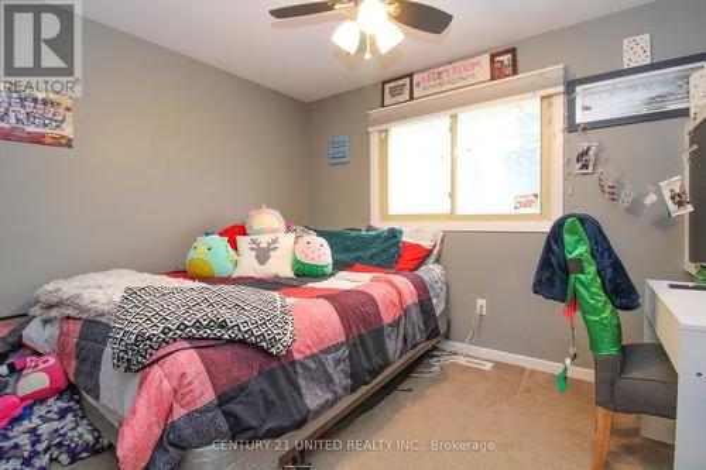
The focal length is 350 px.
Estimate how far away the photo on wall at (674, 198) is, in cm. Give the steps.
Opposite edges: (670, 177), (682, 214)
Physical size ≈ 20.1 cm
Size in the image = √((682 − 670)² + (214 − 177)²) = 39 px
Distance = focal length × physical size / size in the image = 350 × 20.1 / 39 = 180.4 cm
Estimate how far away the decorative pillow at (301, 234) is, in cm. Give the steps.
Opposite edges: (286, 227), (316, 233)
Physical size ≈ 24.7 cm
Size in the image = √((316 − 286)² + (233 − 227)²) = 31 px
Distance = focal length × physical size / size in the image = 350 × 24.7 / 31 = 278.9 cm
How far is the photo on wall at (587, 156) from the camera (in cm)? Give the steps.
Opposite edges: (585, 142), (585, 174)
Physical size ≈ 19.7 cm
Size in the image = 174 − 142 = 32 px
Distance = focal length × physical size / size in the image = 350 × 19.7 / 32 = 215.5 cm
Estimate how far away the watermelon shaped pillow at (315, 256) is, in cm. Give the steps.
Opposite edges: (313, 234), (313, 277)
Physical size ≈ 29.4 cm
Size in the image = 277 − 234 = 43 px
Distance = focal length × physical size / size in the image = 350 × 29.4 / 43 = 239.3 cm
